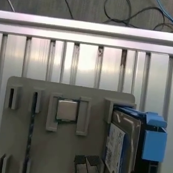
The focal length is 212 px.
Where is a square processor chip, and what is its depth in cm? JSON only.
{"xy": [67, 110], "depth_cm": 32.9}
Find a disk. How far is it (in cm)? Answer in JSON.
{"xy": [121, 146], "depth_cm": 23.6}
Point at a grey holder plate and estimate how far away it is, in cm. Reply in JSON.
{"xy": [23, 140], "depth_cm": 33.4}
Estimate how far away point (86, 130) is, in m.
0.329
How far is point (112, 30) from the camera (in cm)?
34.9
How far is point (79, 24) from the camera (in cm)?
34.9
